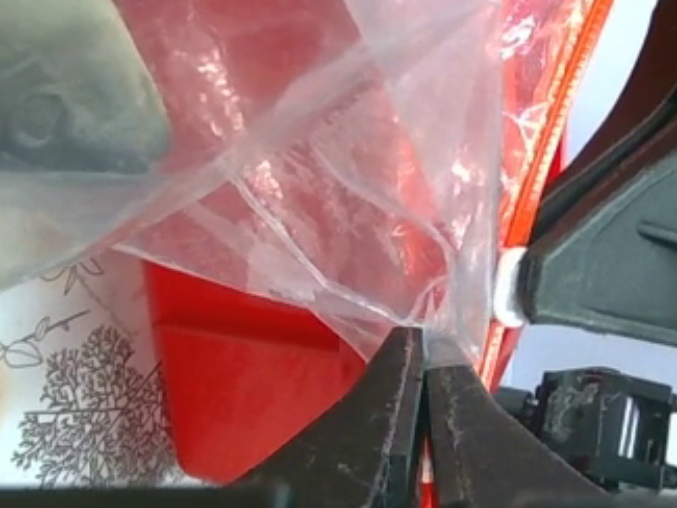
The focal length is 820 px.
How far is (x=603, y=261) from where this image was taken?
0.168 metres

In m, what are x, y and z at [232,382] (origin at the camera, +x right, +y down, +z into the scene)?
(-0.027, 0.034, 0.221)

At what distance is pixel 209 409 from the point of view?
232 millimetres

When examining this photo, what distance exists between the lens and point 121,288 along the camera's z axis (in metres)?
0.225

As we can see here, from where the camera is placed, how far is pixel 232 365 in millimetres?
218

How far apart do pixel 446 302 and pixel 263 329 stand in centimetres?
7.9

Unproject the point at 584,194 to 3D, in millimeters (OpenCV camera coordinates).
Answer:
(55, -13, 177)

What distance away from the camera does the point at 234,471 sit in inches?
9.20

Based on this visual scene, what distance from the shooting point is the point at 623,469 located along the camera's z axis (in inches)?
17.49

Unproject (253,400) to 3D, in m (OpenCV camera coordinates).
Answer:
(-0.022, 0.038, 0.218)

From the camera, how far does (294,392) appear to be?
207 millimetres

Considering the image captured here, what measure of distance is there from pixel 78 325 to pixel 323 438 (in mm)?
133

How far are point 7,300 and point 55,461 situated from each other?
0.150 feet

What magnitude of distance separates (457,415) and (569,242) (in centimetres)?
7.2

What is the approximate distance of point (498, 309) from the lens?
6.09 inches

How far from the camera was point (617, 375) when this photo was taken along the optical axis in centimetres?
47.6
